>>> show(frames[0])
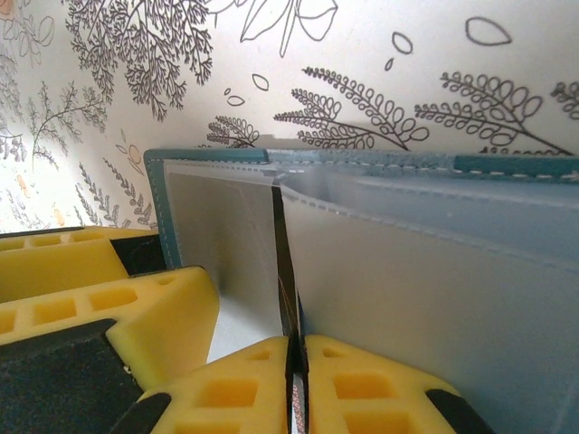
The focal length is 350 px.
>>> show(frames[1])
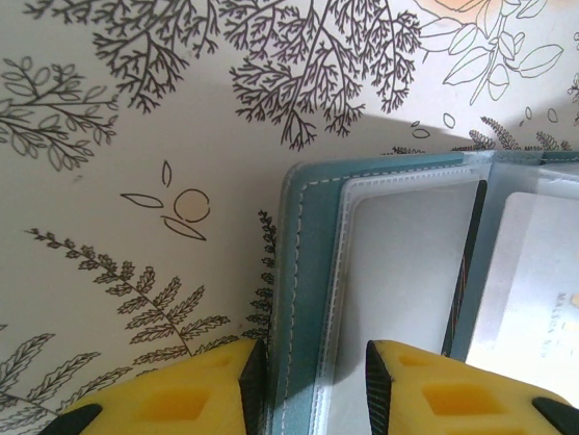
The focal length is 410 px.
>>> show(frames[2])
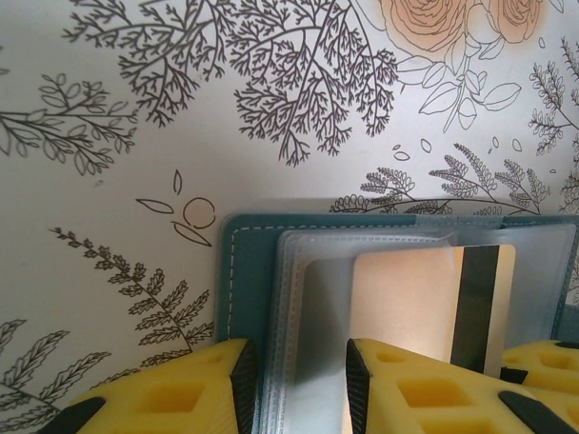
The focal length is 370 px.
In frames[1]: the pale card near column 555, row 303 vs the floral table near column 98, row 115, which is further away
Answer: My answer is the pale card.
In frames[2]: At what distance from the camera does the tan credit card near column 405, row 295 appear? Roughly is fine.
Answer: Looks like 108 mm.
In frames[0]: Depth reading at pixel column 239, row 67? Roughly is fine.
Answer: Roughly 86 mm.
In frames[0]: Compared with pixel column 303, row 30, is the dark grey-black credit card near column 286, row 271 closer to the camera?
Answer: nope
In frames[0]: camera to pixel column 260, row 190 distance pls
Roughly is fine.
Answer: I'd say 92 mm.
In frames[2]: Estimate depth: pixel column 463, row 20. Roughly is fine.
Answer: The camera is 112 mm from pixel column 463, row 20.
